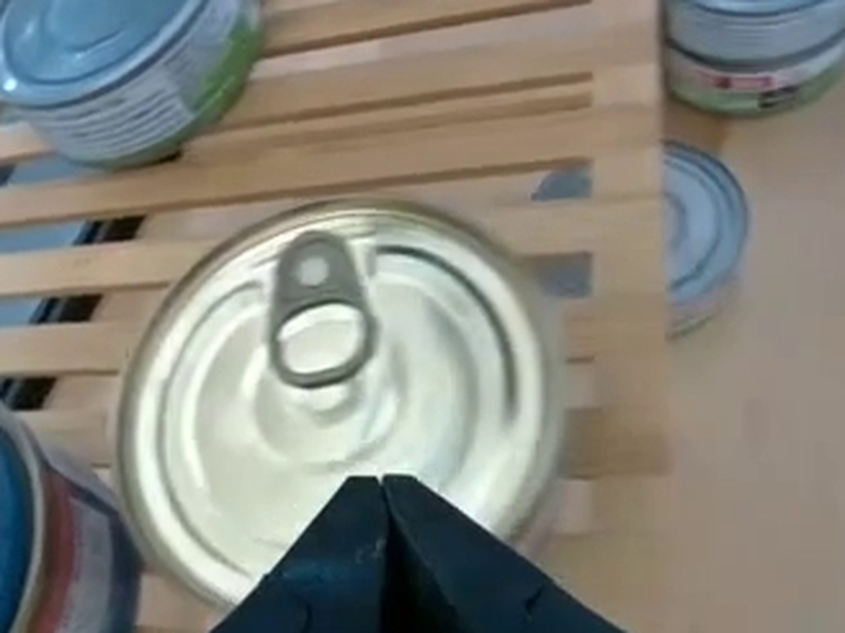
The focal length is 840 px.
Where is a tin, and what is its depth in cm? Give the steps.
Position in the image: (349, 353)
Edge pixels: (117, 437), (558, 342)
Size in pixels = sqrt((558 - 117)**2 + (437 - 342)**2) = 451 px
True size ~ 8.6 cm
Distance from the camera = focal length * true size / size in pixels = 840 * 8.6 / 451 = 16.0 cm
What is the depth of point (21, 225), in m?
0.267
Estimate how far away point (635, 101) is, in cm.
20.5
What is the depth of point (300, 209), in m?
0.178
